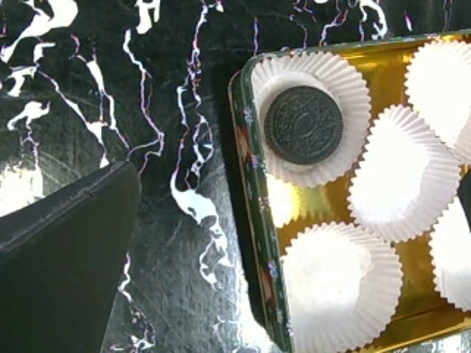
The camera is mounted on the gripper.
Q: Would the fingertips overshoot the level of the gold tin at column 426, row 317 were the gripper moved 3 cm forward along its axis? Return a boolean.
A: false
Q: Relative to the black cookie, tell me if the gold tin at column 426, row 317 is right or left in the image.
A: right
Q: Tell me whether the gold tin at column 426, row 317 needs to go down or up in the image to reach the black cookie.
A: up
